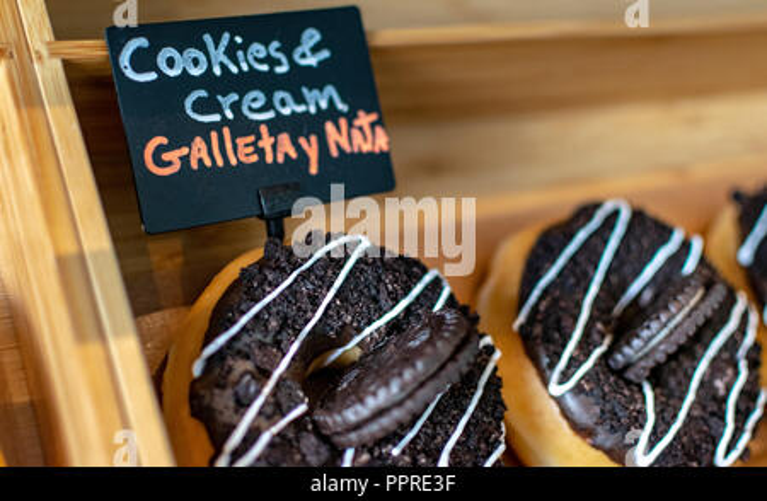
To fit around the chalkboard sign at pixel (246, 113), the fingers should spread 8 cm.
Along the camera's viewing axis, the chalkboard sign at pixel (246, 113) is 31 cm out.
